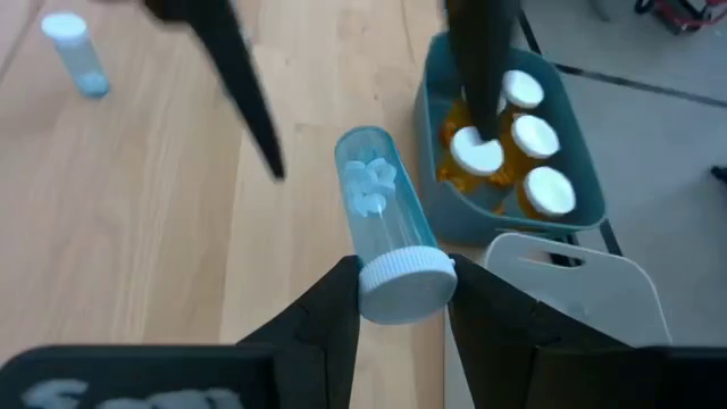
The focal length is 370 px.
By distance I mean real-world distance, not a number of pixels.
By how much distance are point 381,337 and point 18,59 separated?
1.243 ft

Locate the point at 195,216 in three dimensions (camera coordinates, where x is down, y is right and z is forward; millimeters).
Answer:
(7, -132, 286)

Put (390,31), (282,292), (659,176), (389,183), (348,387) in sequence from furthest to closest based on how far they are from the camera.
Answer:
(659,176) > (390,31) > (282,292) > (389,183) > (348,387)

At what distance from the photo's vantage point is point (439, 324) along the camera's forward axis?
0.297m

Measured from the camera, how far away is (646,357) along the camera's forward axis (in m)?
0.038

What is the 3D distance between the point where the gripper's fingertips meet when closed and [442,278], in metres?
0.020

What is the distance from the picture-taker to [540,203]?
0.972ft

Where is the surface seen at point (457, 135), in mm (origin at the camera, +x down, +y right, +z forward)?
(-59, 77, 306)

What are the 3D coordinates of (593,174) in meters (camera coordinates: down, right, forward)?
(-0.028, 0.195, 0.312)

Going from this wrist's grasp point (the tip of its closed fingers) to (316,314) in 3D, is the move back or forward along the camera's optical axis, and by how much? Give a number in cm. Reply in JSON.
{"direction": "back", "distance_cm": 4.0}

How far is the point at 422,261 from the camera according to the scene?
0.088 meters

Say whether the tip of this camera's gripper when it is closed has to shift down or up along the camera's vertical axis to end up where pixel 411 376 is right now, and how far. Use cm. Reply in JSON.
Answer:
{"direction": "down", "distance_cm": 10.8}

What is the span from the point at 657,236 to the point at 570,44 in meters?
1.292

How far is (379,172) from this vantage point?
0.116 meters

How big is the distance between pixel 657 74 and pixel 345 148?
3.063 metres

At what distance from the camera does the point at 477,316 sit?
0.260 ft

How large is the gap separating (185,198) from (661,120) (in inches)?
104.58

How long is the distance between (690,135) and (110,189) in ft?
9.201

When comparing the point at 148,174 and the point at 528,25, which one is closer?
the point at 148,174

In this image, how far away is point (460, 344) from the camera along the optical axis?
0.090 meters

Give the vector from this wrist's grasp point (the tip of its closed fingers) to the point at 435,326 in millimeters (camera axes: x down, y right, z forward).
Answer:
(78, 46, 187)

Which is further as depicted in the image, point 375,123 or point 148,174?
point 375,123

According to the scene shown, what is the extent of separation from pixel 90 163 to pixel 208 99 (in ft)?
0.363

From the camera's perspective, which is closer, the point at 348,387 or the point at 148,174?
the point at 348,387

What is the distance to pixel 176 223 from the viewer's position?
0.280m

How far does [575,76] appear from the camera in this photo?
2.099 m

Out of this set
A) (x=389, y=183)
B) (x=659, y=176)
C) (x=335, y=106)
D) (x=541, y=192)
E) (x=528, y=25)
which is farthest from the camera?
(x=528, y=25)
